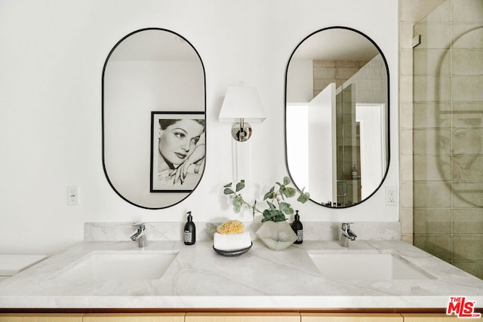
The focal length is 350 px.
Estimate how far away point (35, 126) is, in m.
2.07
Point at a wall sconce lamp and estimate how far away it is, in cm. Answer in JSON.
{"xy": [241, 110], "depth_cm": 190.7}
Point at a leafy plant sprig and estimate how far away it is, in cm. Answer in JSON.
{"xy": [269, 198], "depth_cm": 195.8}
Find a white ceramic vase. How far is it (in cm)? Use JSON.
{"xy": [276, 234], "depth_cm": 184.0}
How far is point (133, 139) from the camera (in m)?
2.05
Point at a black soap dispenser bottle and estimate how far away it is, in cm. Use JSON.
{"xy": [298, 228], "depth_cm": 193.6}
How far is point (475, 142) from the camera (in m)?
1.66
